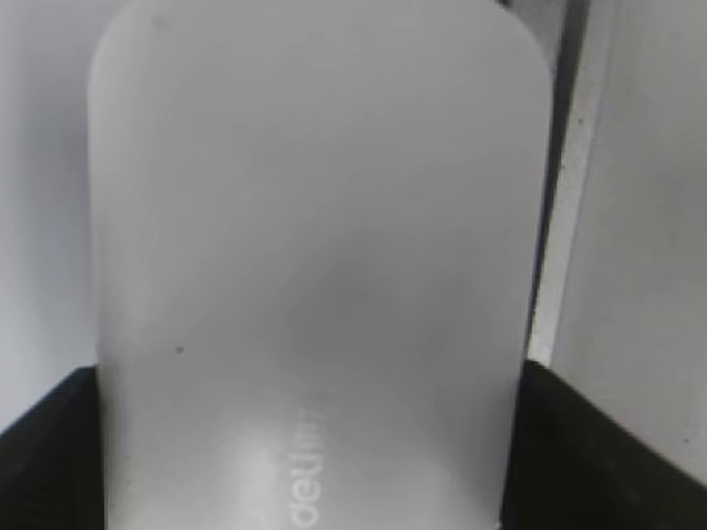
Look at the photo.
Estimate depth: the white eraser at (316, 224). 10.1 cm
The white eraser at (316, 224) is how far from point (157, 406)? 3.4 cm
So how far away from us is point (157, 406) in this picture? 10.5 cm
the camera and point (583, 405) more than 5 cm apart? yes
